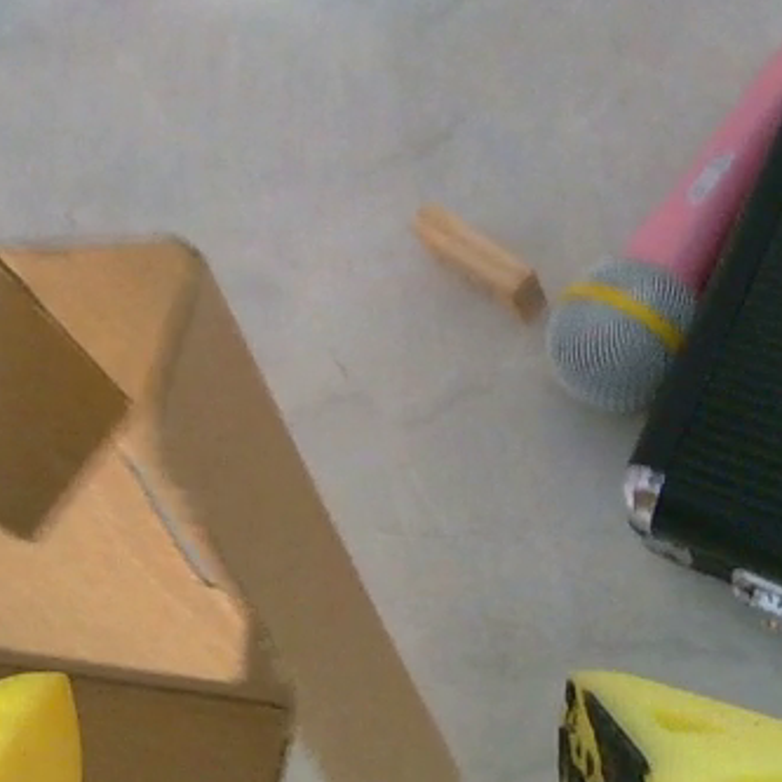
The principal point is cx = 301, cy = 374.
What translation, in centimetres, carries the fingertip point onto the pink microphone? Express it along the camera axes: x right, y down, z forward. [14.3, -9.6, 24.5]
